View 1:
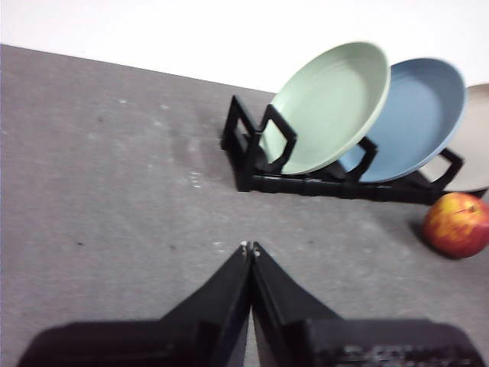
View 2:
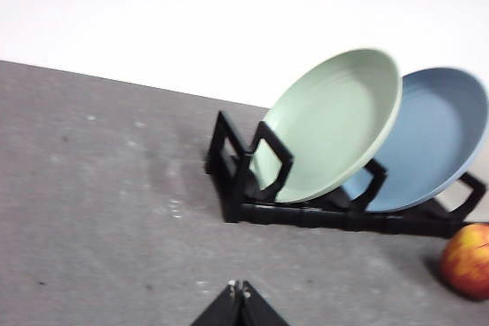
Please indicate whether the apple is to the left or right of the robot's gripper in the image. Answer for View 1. right
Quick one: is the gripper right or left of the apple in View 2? left
